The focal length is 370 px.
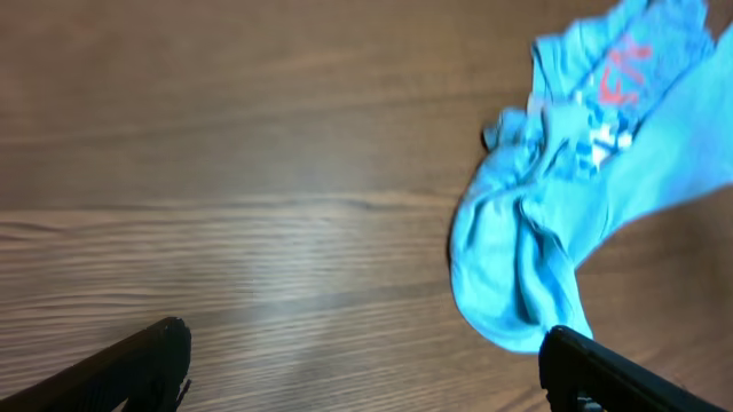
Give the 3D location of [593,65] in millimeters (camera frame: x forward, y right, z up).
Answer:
(410, 252, 157)

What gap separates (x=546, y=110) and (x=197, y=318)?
0.309 meters

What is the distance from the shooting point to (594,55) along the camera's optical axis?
0.416 metres

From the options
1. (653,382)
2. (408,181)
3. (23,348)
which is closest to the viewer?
(653,382)

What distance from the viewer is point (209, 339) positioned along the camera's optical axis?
22.5cm

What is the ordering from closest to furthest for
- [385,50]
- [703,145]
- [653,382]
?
[653,382] → [385,50] → [703,145]

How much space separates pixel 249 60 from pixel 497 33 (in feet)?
0.825

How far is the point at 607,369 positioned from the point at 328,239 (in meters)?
0.208

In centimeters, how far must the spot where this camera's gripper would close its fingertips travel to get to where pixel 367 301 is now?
17.1

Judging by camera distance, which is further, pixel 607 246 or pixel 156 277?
pixel 607 246

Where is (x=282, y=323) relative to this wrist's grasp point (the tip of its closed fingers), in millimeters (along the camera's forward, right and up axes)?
(146, -54, -42)

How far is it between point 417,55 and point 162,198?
0.241m

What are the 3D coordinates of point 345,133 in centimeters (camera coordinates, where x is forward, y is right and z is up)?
(29.1, -1.7, 5.8)

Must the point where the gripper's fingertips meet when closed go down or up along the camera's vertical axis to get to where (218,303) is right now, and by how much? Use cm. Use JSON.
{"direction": "down", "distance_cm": 2.7}

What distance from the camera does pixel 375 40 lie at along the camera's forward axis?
0.324m

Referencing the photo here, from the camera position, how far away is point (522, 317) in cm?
29.8

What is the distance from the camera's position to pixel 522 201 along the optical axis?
12.50 inches

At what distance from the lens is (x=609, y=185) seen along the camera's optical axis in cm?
37.1

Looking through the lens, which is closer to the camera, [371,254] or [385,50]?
[371,254]

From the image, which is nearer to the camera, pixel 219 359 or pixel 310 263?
pixel 219 359

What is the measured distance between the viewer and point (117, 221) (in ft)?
0.739

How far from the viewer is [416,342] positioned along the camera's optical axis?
10.50 inches

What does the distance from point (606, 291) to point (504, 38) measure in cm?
26.5

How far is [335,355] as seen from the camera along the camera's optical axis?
247 mm

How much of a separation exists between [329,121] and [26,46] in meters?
0.197

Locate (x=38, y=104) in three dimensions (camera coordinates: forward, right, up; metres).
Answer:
(0.227, -0.203, 0.063)

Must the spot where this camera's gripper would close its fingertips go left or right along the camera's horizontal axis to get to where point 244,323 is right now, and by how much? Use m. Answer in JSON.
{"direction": "left", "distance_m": 0.077}
